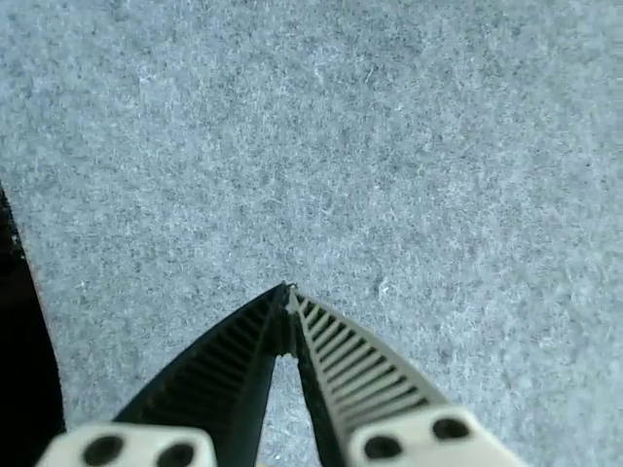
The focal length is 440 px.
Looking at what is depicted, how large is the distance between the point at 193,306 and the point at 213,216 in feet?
0.137

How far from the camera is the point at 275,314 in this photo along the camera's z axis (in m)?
0.118

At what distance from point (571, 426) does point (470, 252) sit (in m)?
0.105

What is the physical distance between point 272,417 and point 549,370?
0.132m

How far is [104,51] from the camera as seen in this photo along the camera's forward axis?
0.173 m

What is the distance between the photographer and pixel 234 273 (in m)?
0.193

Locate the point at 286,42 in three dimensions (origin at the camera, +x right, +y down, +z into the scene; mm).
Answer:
(-10, -77, 176)

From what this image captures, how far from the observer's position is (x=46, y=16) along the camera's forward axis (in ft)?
0.558

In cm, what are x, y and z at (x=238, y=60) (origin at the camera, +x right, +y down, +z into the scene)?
(-2.9, -7.0, 17.6)

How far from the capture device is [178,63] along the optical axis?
0.576 feet

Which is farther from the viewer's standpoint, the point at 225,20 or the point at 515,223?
the point at 515,223

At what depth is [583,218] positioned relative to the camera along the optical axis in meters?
0.195

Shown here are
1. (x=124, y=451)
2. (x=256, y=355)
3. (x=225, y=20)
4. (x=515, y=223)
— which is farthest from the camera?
(x=515, y=223)

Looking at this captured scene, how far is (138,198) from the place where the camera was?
185 mm

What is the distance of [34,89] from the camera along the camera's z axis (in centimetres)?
17.5

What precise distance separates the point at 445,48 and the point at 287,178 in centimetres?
8.3

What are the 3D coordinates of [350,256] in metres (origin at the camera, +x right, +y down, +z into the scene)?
(0.018, 0.009, 0.193)

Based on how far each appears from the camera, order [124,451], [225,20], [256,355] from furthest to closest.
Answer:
[225,20] → [256,355] → [124,451]

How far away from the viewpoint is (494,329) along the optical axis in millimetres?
203

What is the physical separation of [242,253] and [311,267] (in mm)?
31

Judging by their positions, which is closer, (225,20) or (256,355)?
(256,355)

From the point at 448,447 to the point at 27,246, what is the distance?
0.186 m

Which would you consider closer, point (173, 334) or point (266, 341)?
point (266, 341)
